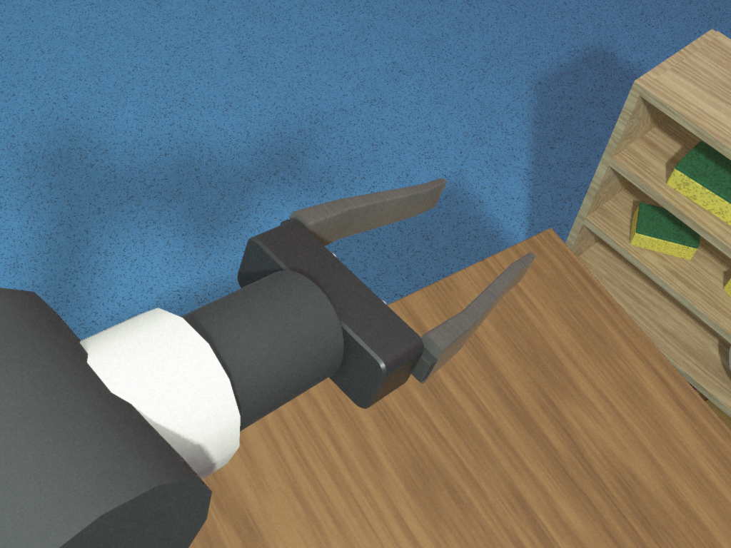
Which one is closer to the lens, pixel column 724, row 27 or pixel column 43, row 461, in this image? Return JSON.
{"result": "pixel column 43, row 461"}
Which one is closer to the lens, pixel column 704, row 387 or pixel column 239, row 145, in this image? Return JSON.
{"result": "pixel column 704, row 387"}
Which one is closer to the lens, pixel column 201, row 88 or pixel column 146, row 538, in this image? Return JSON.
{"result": "pixel column 146, row 538"}
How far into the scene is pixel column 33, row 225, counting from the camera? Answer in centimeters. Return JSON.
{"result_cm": 179}
